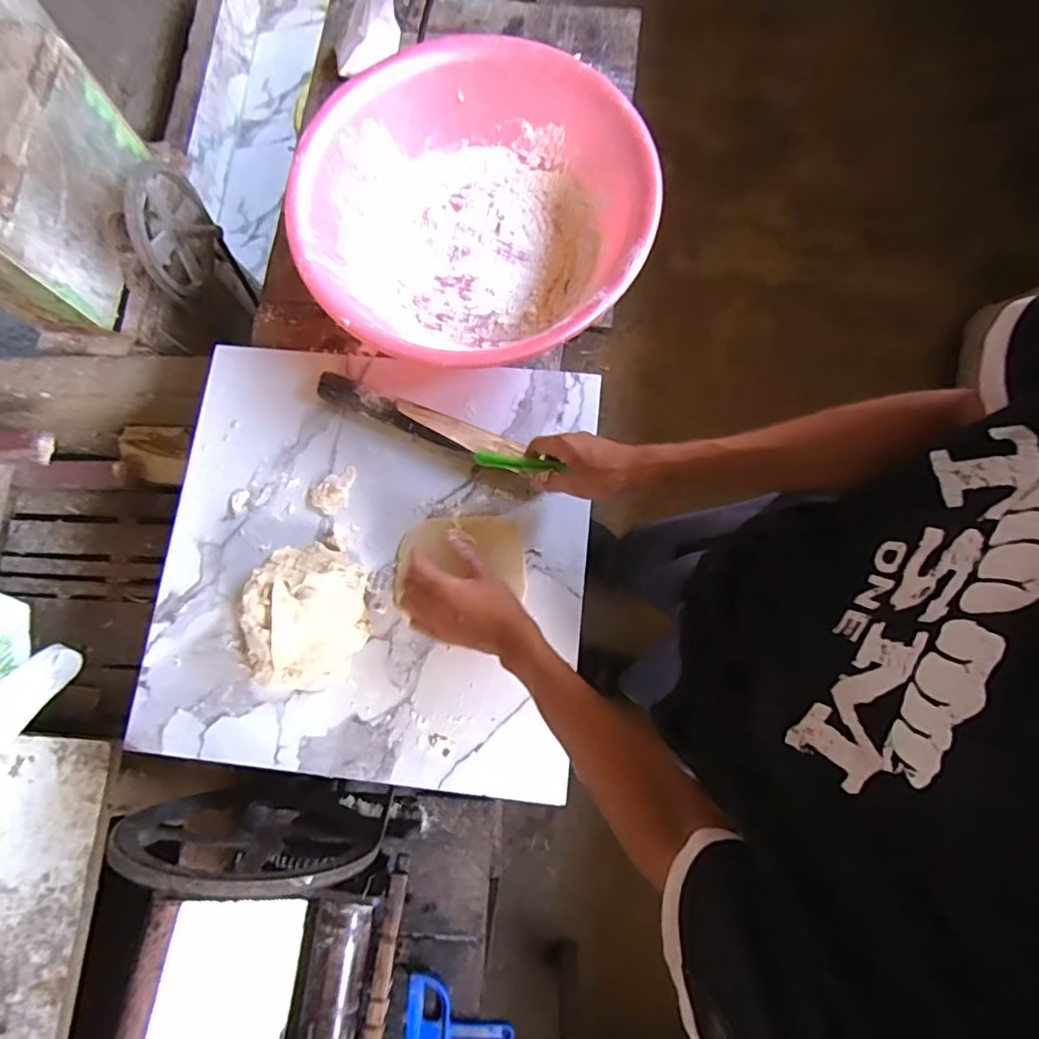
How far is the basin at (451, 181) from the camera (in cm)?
67.9
